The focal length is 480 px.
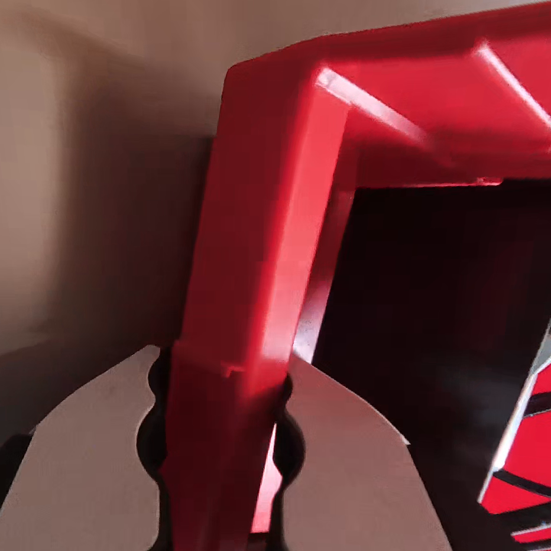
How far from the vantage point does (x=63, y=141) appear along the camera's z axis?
0.119 m

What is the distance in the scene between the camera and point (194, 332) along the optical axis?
0.115 metres

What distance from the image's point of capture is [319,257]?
0.182 metres

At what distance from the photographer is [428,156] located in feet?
0.457

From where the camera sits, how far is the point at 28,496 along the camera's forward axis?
0.226ft

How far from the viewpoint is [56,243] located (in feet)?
0.395

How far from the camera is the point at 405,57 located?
9.3 centimetres
